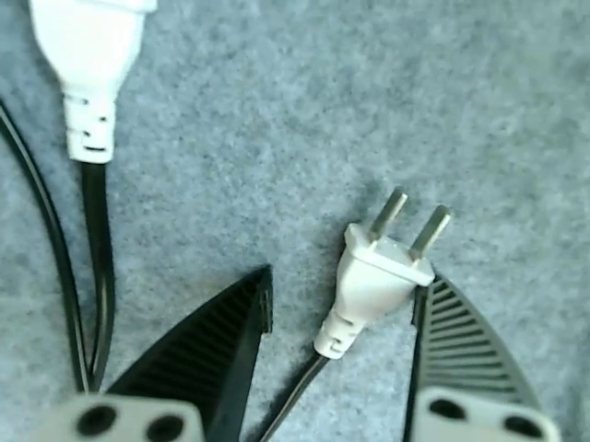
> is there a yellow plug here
no
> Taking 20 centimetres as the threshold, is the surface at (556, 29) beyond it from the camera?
no
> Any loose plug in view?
yes
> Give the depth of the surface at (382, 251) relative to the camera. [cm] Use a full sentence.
By my estimate, the surface at (382, 251) is 10.7 centimetres from the camera.
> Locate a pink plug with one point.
I don't see a pink plug.
